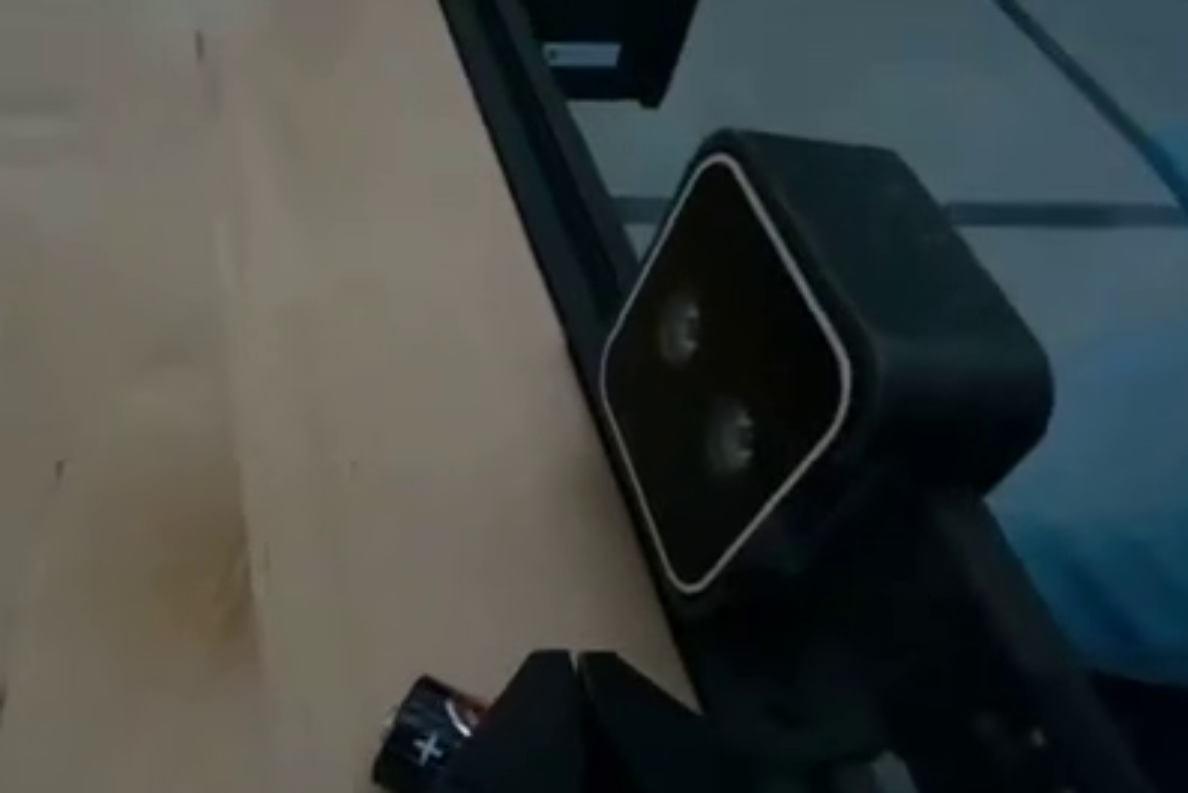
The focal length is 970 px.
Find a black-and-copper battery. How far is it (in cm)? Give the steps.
Position in the image: (435, 716)
Endpoints: (389, 789), (455, 689)
Apparent size = √((455 − 389)² + (789 − 689)²) = 120 px
Real size ≈ 1.5 cm
Depth = focal length × real size ÷ apparent size = 970 × 1.5 ÷ 120 = 12.1 cm
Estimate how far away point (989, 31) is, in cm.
196.6
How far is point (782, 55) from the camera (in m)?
1.753
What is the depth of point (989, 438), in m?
0.101
